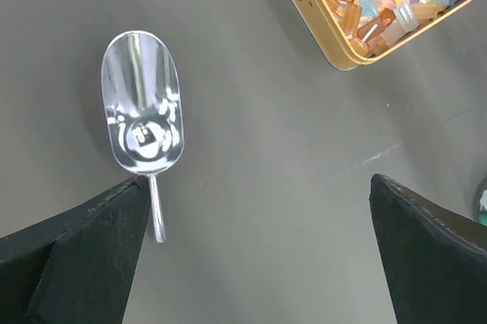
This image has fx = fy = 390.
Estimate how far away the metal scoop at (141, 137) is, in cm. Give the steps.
Actual size ≈ 5.7 cm
Edges: (110, 141), (182, 132)
Apparent size = √((182 − 110)² + (141 − 132)²) = 73 px
Depth = focal length × actual size ÷ apparent size = 390 × 5.7 ÷ 73 = 30.5 cm
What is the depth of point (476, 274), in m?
0.075
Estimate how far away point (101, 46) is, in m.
0.341
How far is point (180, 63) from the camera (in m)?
0.352
